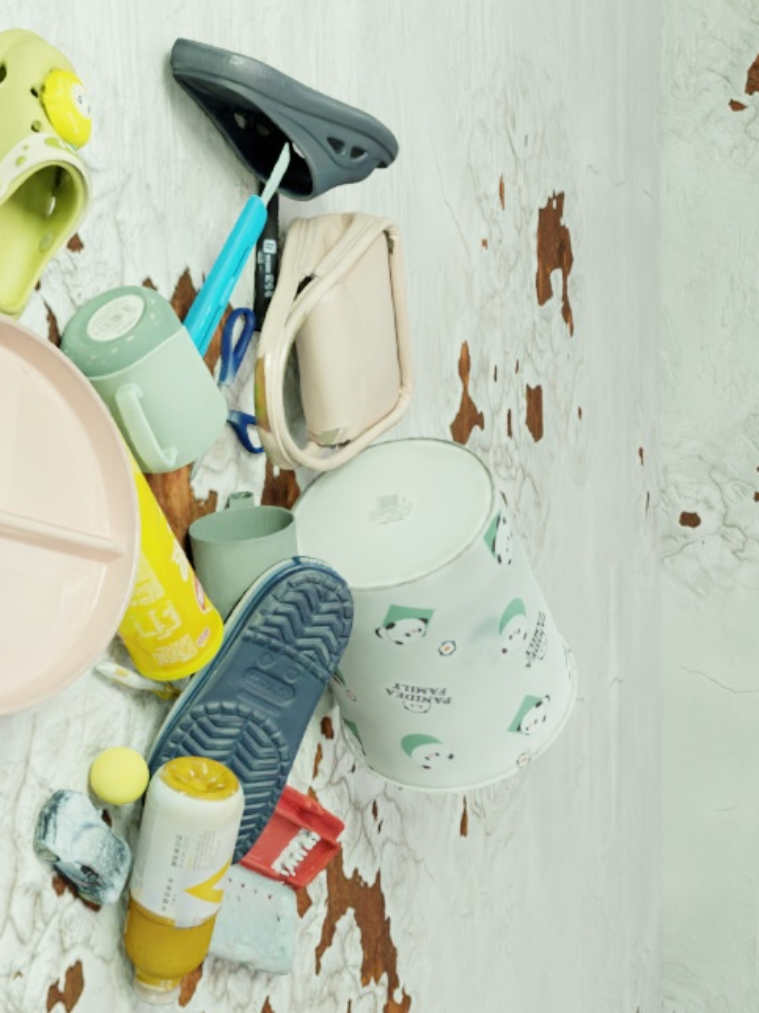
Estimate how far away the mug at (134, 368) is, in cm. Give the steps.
Edges: (95, 297), (201, 458)
Actual span across the view ≈ 12.9 cm
Span in pixels = √((201 - 95)² + (458 - 297)²) = 193 px
Focal length ≈ 1440 px
Distance = focal length · actual span / span in pixels = 1440 · 12.9 / 193 = 96.2 cm
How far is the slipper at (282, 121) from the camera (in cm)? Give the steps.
Edges: (169, 54), (391, 164)
Actual span across the view ≈ 19.7 cm
Span in pixels = √((391 - 169)² + (164 - 54)²) = 248 px
Distance = focal length · actual span / span in pixels = 1440 · 19.7 / 248 = 114.4 cm
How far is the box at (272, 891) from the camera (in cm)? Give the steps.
Edges: (309, 796), (242, 966)
Actual span across the view ≈ 15.4 cm
Span in pixels = √((309 - 242)² + (966 - 796)²) = 183 px
Distance = focal length · actual span / span in pixels = 1440 · 15.4 / 183 = 121.2 cm
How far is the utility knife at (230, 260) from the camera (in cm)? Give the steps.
Edges: (285, 142), (193, 344)
Actual span across the view ≈ 16.8 cm
Span in pixels = √((285 - 193)² + (344 - 142)²) = 222 px
Distance = focal length · actual span / span in pixels = 1440 · 16.8 / 222 = 109.0 cm
